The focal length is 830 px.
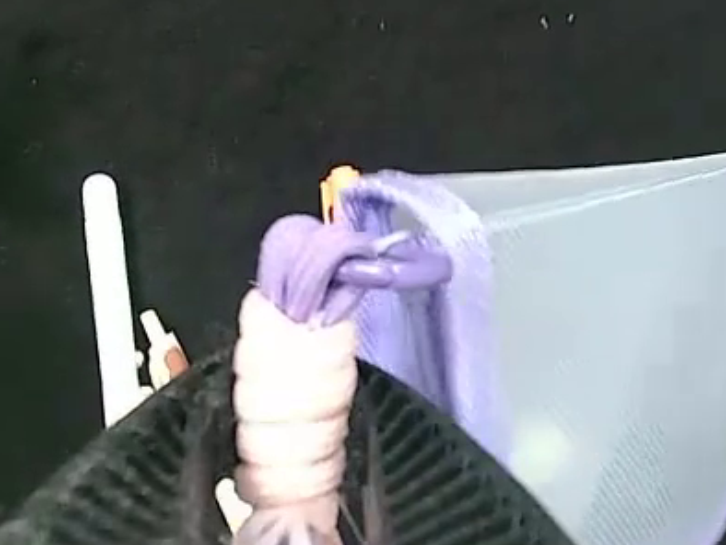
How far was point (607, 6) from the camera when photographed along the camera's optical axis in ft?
1.00

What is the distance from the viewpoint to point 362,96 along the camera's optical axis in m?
0.30

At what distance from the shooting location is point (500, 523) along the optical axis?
0.10 m

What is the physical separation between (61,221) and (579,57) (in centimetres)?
19.3

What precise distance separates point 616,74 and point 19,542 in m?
0.27

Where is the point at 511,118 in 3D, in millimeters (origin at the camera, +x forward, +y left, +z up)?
(303, -53, 56)

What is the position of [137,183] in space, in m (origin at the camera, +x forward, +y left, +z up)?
(0.290, 0.079, 0.031)

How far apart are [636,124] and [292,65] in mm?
127

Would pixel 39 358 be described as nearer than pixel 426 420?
No

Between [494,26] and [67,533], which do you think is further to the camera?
[494,26]

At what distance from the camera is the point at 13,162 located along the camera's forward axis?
0.937ft

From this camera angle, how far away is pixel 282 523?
4.66 inches

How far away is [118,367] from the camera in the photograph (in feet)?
0.92

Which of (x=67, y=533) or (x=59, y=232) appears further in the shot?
(x=59, y=232)

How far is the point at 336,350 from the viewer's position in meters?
0.12

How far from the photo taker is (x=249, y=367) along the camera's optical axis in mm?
119

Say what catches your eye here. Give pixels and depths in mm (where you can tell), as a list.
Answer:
- translucent purple pouch (644, 348)
- white pen (104, 297): 281 mm

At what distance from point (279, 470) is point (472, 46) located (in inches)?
8.64
